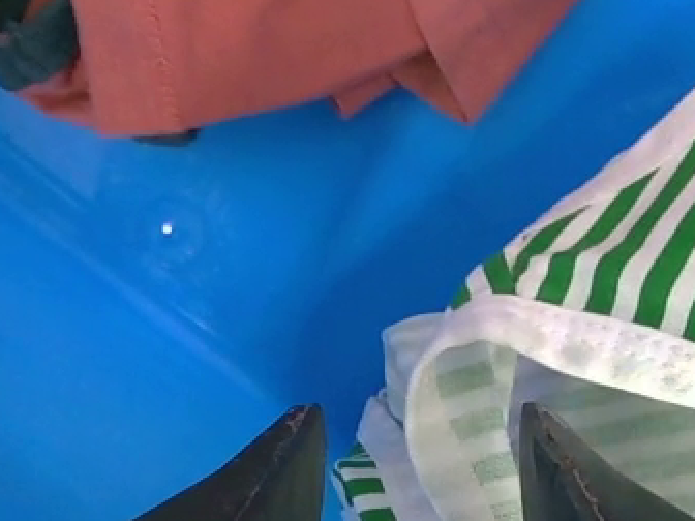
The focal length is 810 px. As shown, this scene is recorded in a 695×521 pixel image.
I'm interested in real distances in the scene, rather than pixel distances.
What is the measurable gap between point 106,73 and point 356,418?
0.411 ft

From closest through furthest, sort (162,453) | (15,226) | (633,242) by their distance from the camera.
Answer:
(633,242) → (162,453) → (15,226)

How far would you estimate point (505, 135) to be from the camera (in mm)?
250

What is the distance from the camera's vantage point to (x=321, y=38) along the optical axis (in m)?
0.221

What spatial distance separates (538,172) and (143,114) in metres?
0.118

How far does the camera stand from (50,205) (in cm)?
25.1

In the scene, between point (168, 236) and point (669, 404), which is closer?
point (669, 404)

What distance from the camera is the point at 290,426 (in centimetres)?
12.8

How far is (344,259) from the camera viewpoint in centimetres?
25.4

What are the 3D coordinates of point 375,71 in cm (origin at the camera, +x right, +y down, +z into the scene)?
(0.8, -5.3, 23.0)

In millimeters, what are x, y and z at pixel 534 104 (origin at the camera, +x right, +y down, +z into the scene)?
(58, -48, 249)

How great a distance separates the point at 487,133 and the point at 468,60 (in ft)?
0.084

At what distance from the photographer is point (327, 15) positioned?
22.0 centimetres

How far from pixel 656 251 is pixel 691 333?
18 mm

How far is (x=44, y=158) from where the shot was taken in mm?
250

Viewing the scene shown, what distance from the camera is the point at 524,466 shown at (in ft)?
0.445

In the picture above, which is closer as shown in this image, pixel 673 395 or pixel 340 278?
pixel 673 395

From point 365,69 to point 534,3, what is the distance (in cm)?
5.3

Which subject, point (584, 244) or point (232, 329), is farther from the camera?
point (232, 329)

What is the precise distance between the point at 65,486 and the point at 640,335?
0.124 m

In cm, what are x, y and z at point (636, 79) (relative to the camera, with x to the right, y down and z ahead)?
(8.9, -5.6, 24.8)

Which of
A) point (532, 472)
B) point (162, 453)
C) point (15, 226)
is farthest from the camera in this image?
point (15, 226)

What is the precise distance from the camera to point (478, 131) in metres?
0.249
